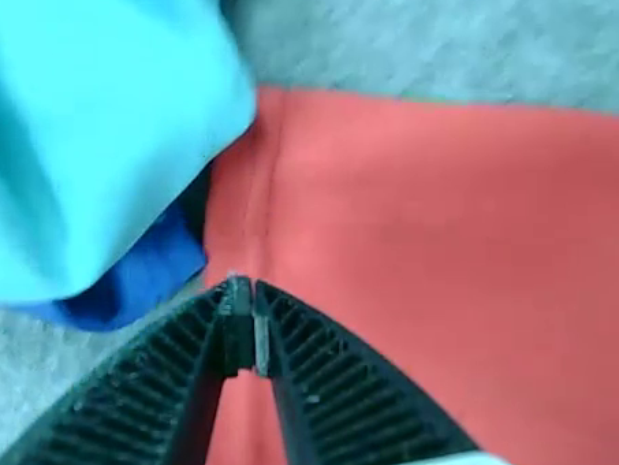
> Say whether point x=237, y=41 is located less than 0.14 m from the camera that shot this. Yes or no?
no
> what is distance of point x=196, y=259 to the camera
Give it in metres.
0.172 m
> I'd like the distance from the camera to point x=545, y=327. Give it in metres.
0.185 m
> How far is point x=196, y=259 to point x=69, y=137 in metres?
0.060 m
